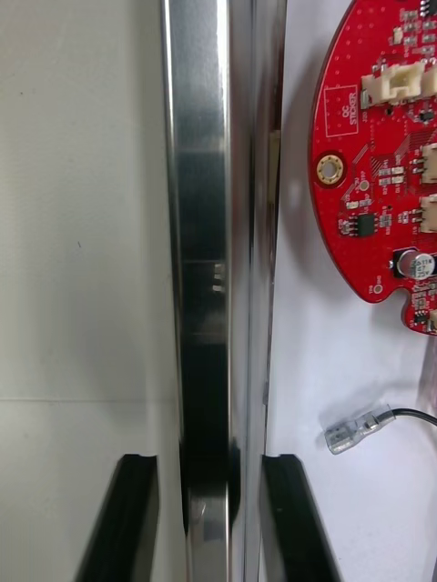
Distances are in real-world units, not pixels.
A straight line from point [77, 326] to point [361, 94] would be 92 mm long.
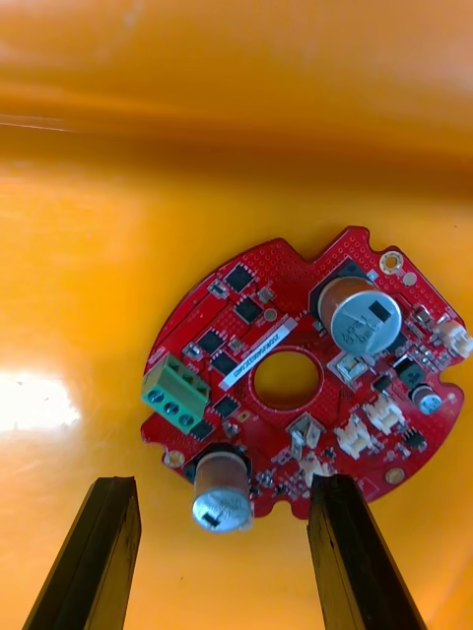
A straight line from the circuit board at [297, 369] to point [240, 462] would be 32 mm long.
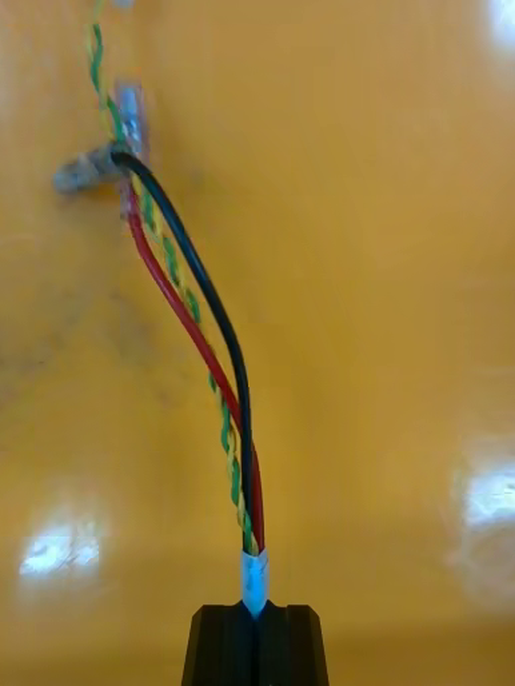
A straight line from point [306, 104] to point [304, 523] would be 91 mm long.
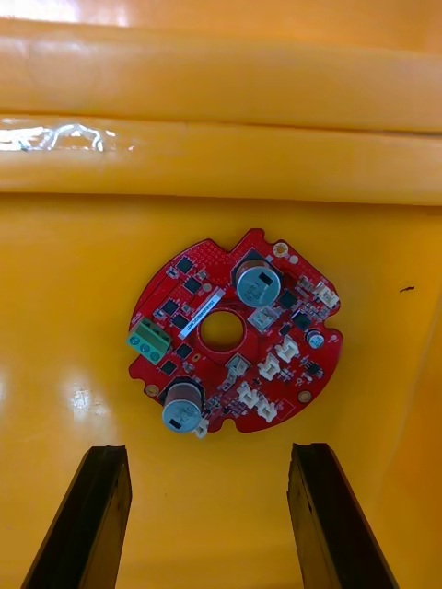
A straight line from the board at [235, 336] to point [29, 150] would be 115 mm long.
